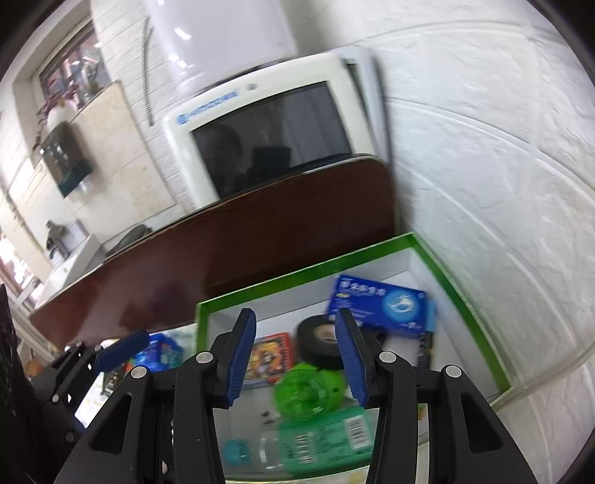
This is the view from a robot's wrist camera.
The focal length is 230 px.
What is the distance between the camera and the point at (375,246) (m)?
approximately 0.243 meters

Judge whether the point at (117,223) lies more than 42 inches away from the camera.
no

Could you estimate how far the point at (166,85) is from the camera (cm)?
approximately 46.3 centimeters

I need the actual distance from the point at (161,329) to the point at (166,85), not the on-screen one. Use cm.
approximately 66.3 centimeters

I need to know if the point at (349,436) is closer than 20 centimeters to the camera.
yes

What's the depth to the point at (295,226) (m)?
approximately 0.227 meters

